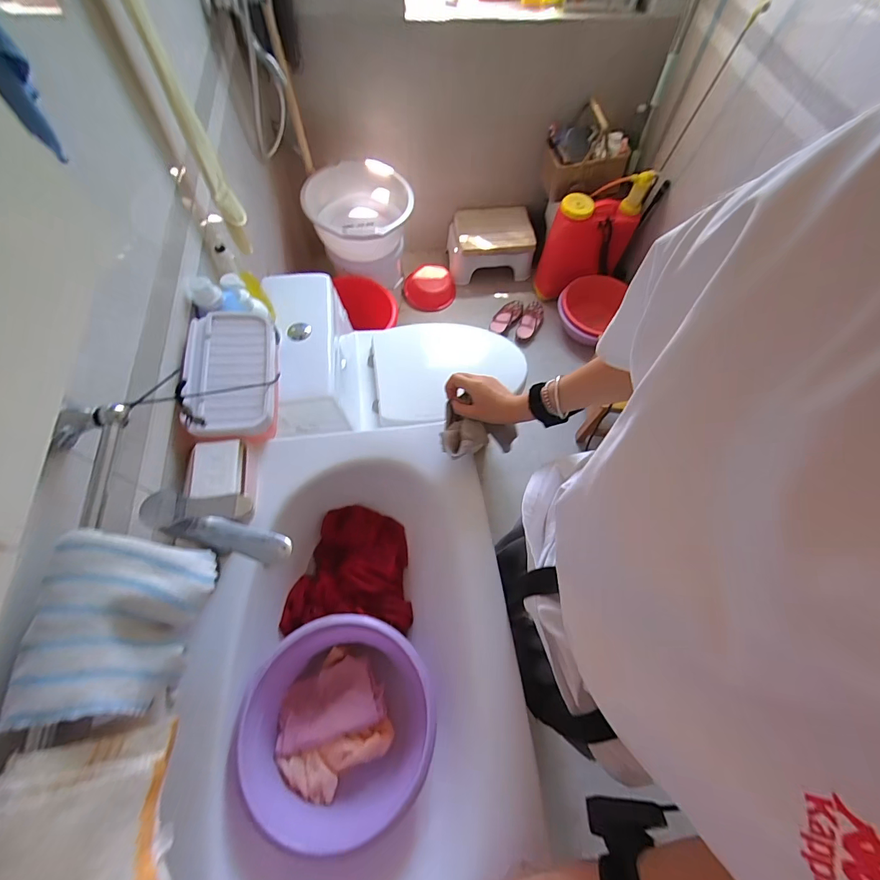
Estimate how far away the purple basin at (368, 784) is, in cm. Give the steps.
Edge pixels: (335, 615), (335, 854)
Actual size ≈ 33.5 cm
Apparent size = 854 − 615 = 239 px
Focal length ≈ 400 px
Distance from the camera = focal length × actual size ÷ apparent size = 400 × 33.5 ÷ 239 = 56.1 cm
